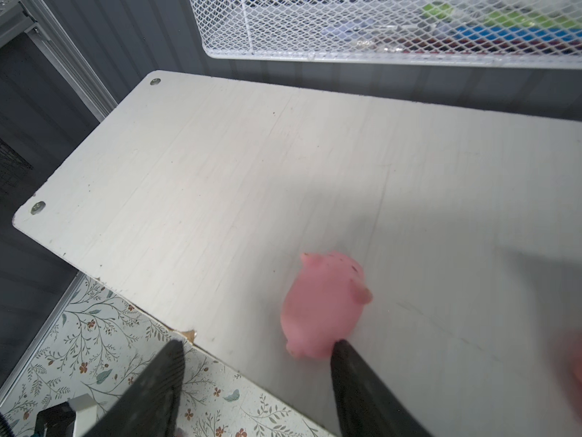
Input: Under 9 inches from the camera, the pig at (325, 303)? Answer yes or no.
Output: yes
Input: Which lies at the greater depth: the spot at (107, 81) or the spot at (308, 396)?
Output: the spot at (107, 81)
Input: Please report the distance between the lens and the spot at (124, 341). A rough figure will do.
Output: 18 inches
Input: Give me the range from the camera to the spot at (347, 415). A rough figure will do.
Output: 3 inches
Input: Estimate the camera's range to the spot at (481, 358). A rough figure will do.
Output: 5 inches
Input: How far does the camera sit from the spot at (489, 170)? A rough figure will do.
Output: 6 inches
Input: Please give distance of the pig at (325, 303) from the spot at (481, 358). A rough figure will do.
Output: 3 inches
